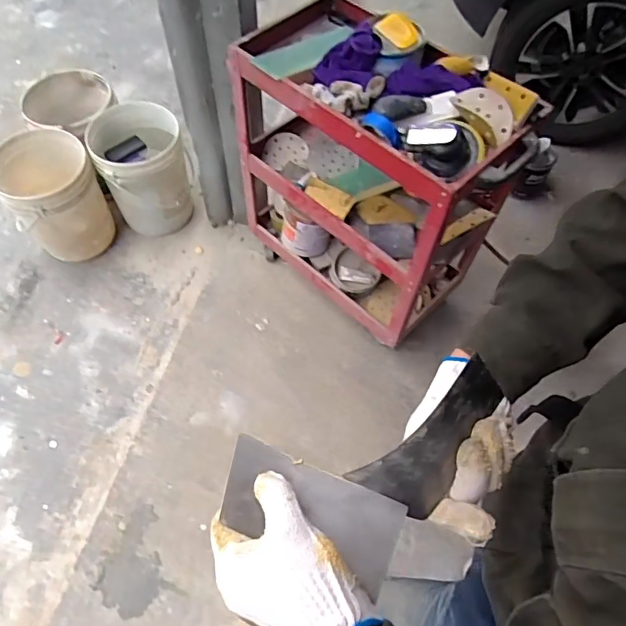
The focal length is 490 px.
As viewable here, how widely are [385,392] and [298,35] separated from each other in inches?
38.24

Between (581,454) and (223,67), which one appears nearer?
(581,454)

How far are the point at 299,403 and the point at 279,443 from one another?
0.447ft

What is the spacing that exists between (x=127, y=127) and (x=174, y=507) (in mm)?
1193

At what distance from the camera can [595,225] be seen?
0.398m

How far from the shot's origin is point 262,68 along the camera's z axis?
1.099m

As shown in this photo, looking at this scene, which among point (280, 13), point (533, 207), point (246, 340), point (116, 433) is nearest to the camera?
point (116, 433)

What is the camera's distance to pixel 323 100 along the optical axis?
42.52 inches

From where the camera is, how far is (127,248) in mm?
1739

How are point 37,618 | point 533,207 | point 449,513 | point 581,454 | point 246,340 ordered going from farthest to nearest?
point 533,207
point 246,340
point 37,618
point 449,513
point 581,454

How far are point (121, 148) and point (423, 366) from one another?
1.194 meters

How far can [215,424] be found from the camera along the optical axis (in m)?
1.431

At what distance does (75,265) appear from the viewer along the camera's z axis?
1.682 m

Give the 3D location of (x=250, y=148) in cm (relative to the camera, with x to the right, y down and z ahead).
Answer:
(-17.8, -45.4, 138.4)

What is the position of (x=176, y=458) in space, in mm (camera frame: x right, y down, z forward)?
(-393, 418, 1375)

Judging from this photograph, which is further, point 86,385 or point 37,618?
point 86,385

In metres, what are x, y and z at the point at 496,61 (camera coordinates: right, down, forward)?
(0.656, -0.901, 1.856)

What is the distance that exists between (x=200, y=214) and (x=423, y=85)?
1022 mm

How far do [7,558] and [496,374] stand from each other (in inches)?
56.32

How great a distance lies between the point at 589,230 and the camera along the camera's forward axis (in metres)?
0.399

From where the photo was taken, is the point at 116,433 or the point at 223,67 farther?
the point at 116,433

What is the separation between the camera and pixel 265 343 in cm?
158.0

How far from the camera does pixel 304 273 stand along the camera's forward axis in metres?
1.582
